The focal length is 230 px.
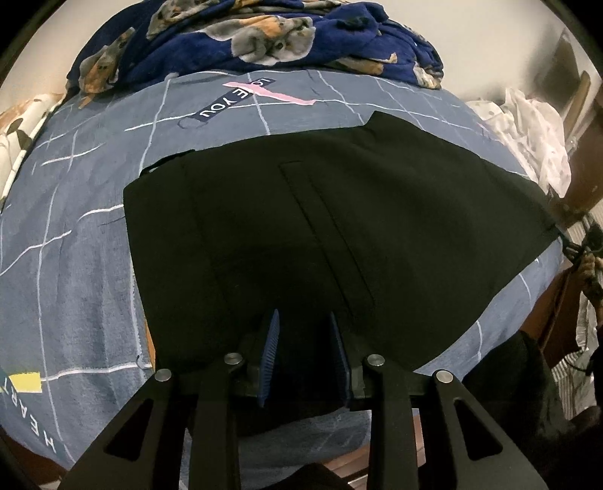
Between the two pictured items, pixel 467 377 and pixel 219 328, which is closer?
pixel 219 328

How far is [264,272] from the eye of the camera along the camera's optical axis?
124 millimetres

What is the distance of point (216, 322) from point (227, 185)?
0.282 feet

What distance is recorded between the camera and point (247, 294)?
0.384 ft

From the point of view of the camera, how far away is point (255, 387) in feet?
0.21

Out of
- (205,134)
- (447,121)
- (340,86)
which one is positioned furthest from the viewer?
(447,121)

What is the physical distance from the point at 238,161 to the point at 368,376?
5.96 inches

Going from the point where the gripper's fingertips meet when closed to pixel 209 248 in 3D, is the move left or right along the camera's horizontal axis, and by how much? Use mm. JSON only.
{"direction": "left", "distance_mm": 51}

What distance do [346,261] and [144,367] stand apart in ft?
0.47

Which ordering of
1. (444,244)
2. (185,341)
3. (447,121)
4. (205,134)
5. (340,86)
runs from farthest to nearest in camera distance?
(447,121), (340,86), (205,134), (444,244), (185,341)

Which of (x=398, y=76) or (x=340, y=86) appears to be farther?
(x=398, y=76)

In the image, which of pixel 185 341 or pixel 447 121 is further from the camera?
pixel 447 121

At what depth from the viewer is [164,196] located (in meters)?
0.13

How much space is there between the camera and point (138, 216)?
117mm

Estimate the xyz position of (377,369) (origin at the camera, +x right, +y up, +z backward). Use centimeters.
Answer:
(2.6, -4.0, -7.0)

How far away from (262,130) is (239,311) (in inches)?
7.25

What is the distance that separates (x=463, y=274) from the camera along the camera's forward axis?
0.16 m

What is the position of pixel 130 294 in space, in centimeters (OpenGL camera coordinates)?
(-11.4, -2.6, -12.2)

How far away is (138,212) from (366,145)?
20.3 centimetres

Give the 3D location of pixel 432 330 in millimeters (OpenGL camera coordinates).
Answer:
(91, -52, -137)

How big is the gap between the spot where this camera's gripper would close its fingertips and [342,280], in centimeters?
3.1

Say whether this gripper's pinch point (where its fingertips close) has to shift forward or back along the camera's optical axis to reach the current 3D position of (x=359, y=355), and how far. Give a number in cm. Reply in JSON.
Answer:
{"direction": "back", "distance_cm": 5.0}

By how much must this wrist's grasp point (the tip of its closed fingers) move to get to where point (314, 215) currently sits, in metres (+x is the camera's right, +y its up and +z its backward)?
(0.008, 0.060, -0.015)

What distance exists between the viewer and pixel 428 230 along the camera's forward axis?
0.17 metres

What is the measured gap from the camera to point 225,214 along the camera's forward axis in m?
0.13

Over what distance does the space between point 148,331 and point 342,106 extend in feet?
1.06

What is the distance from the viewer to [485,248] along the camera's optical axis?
182 mm
